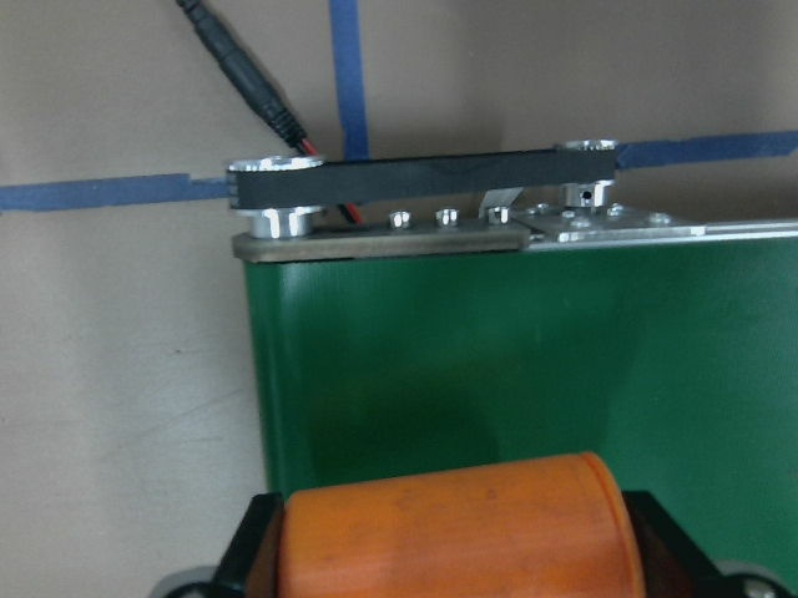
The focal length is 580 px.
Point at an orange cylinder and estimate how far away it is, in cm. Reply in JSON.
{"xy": [536, 528], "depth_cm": 13.4}
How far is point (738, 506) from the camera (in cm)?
19.6
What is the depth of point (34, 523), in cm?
24.8
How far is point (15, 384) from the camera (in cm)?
23.0
